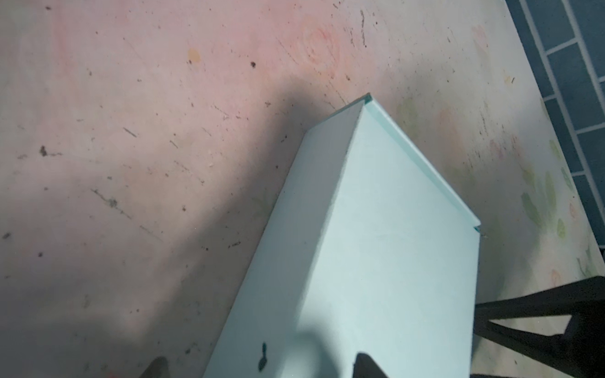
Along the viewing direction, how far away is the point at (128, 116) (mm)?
114
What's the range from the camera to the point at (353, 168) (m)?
0.132
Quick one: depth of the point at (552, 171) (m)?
0.468
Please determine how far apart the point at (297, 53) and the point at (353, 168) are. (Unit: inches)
3.5
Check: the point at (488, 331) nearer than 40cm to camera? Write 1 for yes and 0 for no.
1
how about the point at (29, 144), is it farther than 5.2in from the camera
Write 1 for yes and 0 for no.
0
